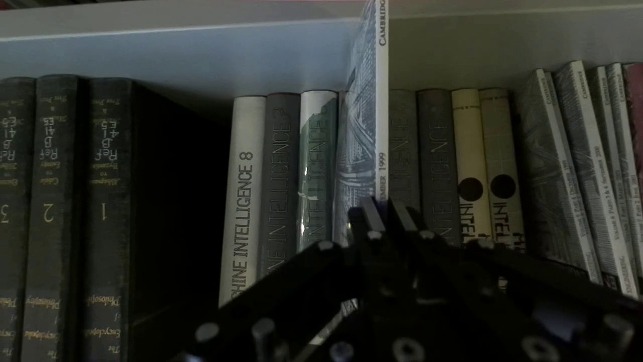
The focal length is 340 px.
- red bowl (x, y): no red bowl visible
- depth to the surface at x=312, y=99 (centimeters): 35.8
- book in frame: yep
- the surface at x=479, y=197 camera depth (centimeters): 33.5
